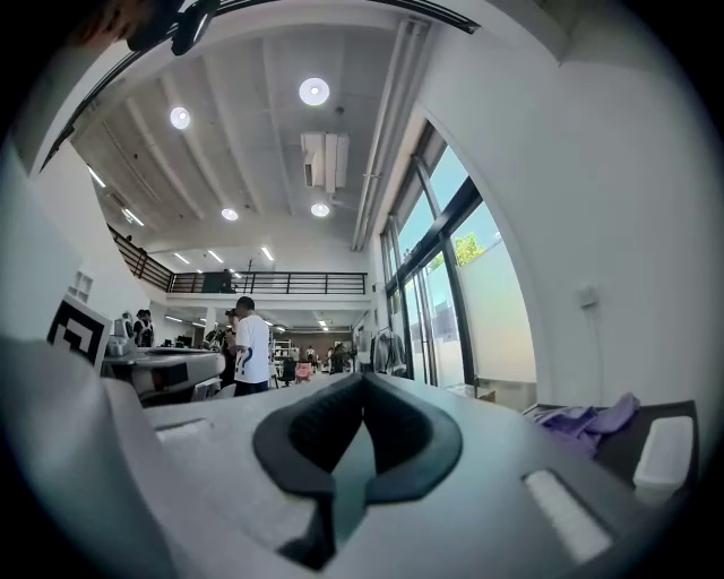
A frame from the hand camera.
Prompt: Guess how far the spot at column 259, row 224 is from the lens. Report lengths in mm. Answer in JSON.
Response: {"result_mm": 4807}

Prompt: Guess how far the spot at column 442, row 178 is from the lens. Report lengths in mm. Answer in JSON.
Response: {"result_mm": 2070}

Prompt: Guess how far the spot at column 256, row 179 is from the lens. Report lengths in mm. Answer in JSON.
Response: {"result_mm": 3682}

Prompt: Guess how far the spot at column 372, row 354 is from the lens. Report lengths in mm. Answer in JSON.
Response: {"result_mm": 3407}

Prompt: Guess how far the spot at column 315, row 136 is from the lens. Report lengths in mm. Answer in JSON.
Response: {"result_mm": 2727}

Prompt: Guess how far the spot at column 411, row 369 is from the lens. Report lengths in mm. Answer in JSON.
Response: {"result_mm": 2999}

